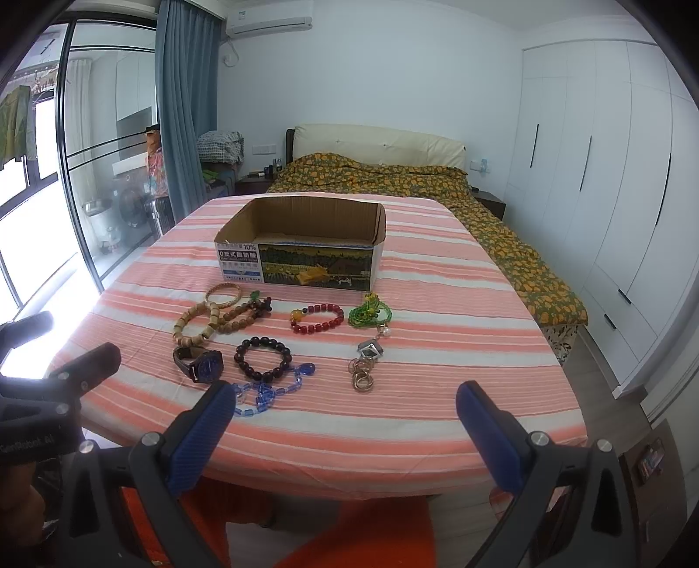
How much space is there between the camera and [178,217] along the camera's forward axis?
172.6 centimetres

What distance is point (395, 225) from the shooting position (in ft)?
2.282

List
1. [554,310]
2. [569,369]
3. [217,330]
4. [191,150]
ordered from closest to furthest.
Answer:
[217,330] → [554,310] → [569,369] → [191,150]

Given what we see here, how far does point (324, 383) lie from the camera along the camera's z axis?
30.7cm

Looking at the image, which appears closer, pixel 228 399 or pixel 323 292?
pixel 228 399

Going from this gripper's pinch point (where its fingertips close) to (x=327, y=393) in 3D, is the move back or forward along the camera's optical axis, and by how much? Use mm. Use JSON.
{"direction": "forward", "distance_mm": 168}

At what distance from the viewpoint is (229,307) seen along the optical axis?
0.410 metres

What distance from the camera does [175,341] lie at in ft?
1.115

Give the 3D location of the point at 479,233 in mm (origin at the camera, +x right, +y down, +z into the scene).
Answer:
(811, -413, 1442)

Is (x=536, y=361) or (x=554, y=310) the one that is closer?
(x=536, y=361)

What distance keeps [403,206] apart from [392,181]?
1491 millimetres

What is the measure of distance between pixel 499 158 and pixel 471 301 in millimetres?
2830

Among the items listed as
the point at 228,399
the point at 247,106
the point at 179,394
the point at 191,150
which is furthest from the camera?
the point at 247,106

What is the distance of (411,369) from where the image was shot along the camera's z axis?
1.076 ft

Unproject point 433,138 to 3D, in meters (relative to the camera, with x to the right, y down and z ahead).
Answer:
(0.861, -1.588, 2.147)

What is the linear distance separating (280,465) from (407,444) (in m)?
0.131

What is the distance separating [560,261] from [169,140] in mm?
3190

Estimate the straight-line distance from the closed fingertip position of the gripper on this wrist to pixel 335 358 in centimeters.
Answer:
21.3

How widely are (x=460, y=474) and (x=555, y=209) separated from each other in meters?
2.458

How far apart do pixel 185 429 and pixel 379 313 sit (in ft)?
1.175

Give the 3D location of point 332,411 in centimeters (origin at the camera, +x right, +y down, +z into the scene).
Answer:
(-1.4, 11.9, 27.7)

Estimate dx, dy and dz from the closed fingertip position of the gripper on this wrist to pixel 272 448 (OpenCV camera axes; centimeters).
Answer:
(-7.4, 11.1, 10.7)

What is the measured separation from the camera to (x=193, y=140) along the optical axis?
62.02 inches

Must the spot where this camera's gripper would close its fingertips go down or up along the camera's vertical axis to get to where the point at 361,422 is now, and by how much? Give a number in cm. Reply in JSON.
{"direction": "down", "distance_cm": 9.2}

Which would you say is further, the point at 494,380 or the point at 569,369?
the point at 569,369

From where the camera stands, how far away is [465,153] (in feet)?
7.204

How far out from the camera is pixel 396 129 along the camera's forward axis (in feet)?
7.130
